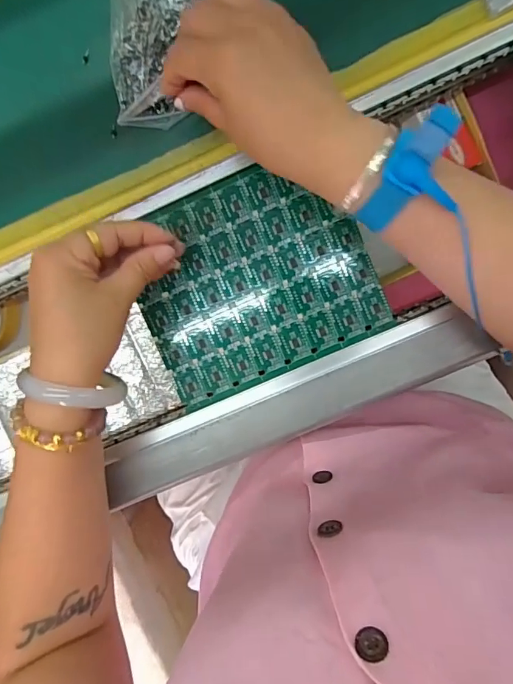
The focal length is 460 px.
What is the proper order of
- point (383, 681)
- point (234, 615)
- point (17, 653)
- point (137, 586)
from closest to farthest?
point (383, 681)
point (234, 615)
point (17, 653)
point (137, 586)

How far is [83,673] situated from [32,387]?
0.199 metres

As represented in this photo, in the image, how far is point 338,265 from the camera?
0.341 metres

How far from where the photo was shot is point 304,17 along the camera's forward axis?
36.3 centimetres

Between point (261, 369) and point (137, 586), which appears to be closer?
point (261, 369)

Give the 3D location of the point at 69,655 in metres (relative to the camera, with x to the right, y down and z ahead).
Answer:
(-0.126, 0.211, 0.307)

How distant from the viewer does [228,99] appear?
0.245m

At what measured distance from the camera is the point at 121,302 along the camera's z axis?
0.270m

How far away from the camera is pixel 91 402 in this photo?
0.281 meters

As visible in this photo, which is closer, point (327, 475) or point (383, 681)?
point (383, 681)

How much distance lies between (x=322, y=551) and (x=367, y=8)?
0.393 metres

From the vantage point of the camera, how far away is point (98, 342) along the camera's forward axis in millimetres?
267

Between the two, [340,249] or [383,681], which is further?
[340,249]

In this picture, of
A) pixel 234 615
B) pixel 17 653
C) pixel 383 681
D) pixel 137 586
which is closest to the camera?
pixel 383 681

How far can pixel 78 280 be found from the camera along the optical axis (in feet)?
0.845

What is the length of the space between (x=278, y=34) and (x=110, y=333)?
187mm

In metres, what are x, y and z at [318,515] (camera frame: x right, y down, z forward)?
(0.039, 0.111, 0.291)

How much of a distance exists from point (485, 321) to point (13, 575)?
0.340 meters

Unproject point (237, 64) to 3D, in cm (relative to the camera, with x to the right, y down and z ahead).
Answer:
(-1.0, -14.4, 23.6)

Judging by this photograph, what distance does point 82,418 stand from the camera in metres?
0.277

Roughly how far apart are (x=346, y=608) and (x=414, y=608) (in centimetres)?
3.2

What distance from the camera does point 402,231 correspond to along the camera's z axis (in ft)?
0.935

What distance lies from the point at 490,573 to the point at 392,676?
6.7 cm
